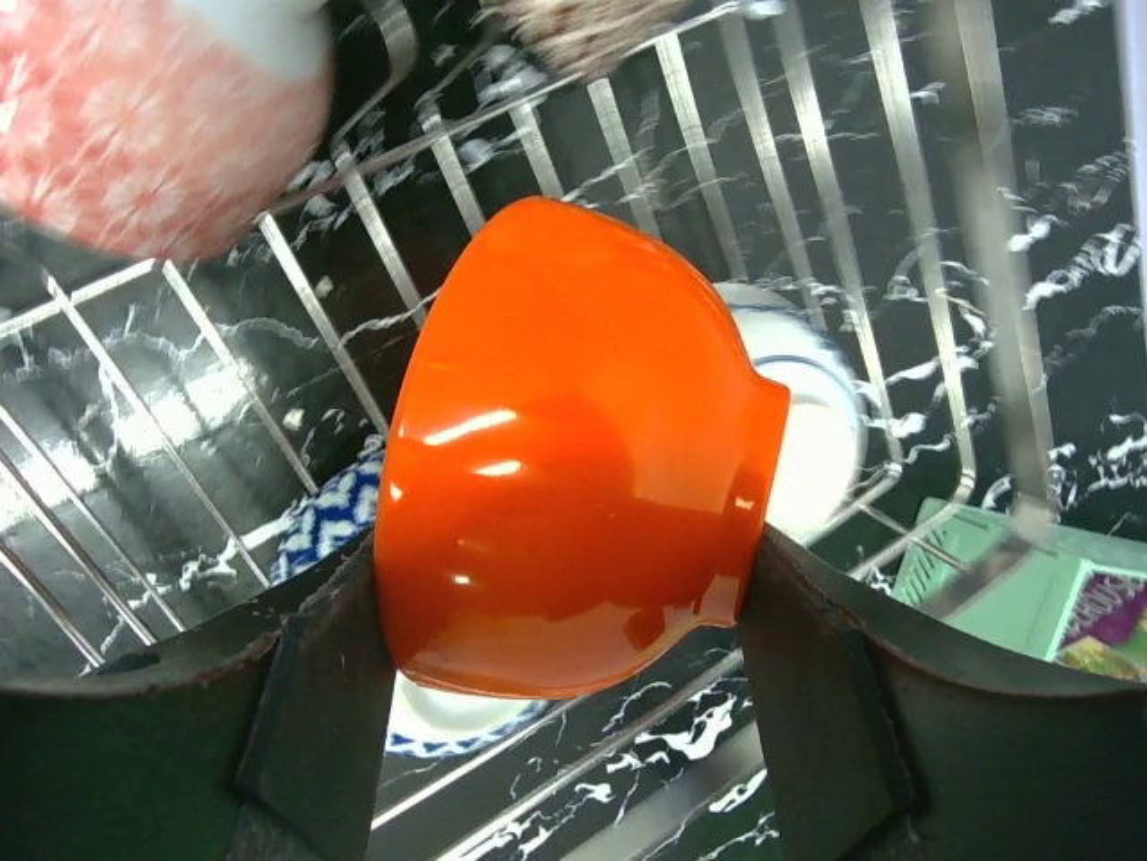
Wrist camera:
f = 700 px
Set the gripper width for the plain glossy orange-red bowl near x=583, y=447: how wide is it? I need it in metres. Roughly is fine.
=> Approximately 0.07 m.
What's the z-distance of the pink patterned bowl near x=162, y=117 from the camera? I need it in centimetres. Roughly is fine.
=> Approximately 13 cm.
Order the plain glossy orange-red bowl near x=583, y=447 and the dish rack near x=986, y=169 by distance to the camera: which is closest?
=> The plain glossy orange-red bowl.
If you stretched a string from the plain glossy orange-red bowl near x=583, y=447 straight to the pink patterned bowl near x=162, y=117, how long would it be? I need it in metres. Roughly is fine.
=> Approximately 0.10 m.
